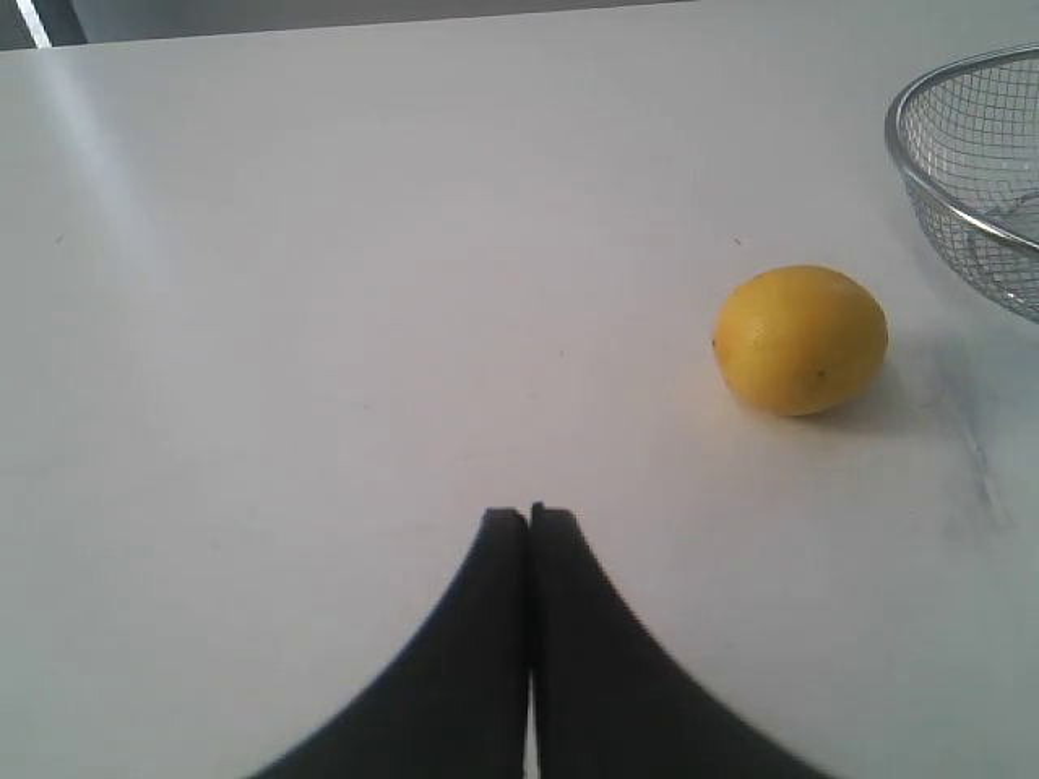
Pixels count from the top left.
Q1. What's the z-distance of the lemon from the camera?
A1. roughly 27.4 cm

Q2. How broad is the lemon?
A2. roughly 6.0 cm

